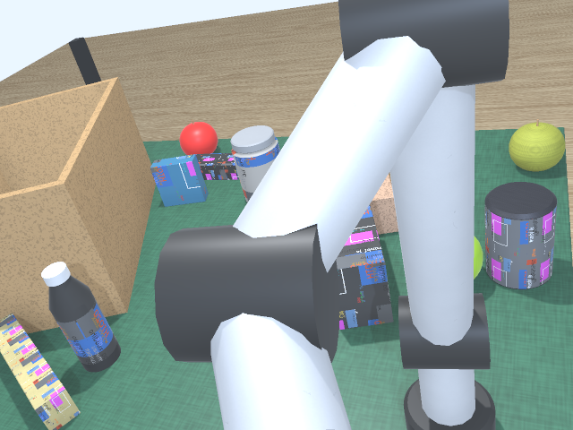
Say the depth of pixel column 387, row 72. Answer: I'd estimate 23.7 centimeters.
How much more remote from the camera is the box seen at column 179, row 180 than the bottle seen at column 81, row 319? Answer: Around 32.7 centimeters, I think.
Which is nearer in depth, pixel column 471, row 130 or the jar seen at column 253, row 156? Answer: Pixel column 471, row 130 is closer to the camera.
